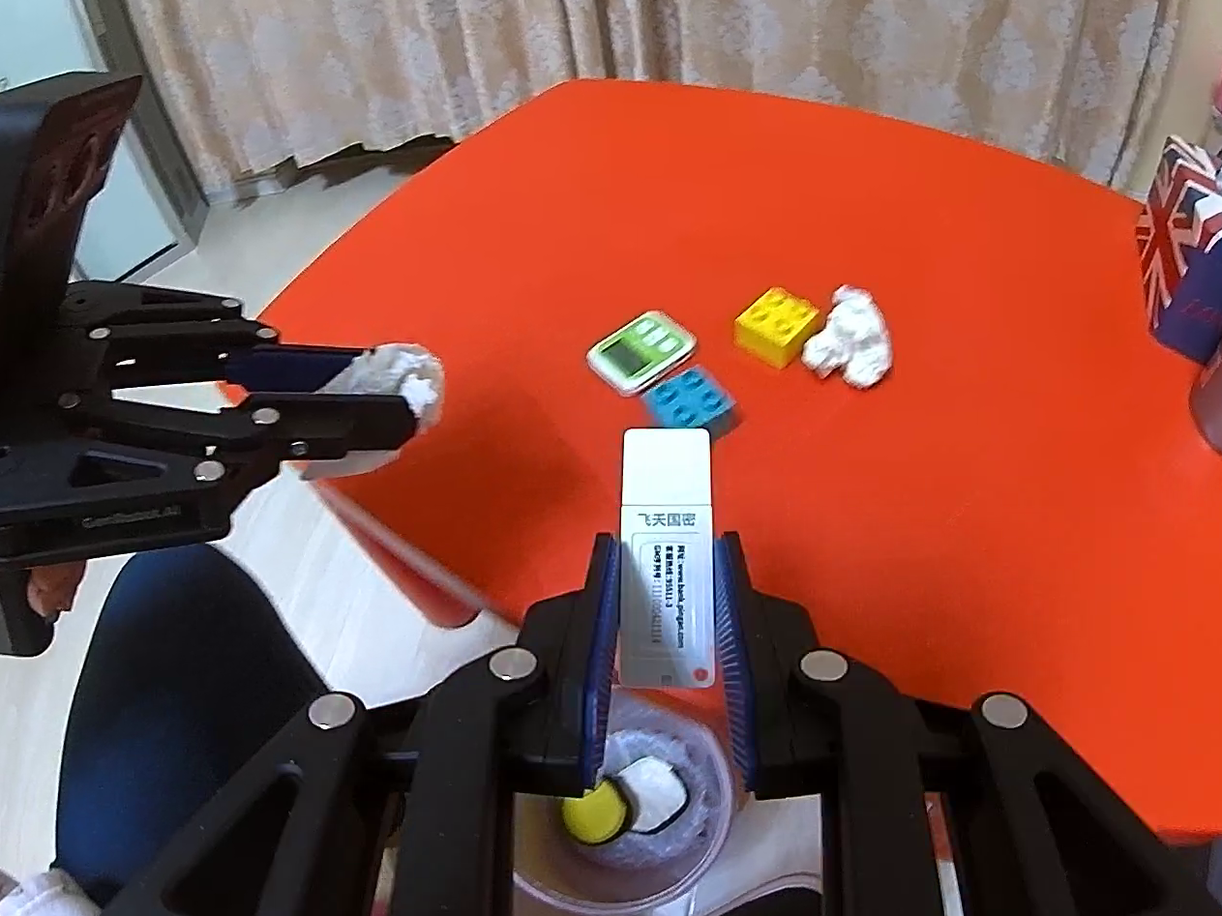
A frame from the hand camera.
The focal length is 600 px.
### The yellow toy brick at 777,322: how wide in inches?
1.4 inches

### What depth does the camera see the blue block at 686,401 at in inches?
10.9 inches

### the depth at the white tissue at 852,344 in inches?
11.2 inches

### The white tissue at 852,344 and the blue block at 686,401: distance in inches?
3.5 inches

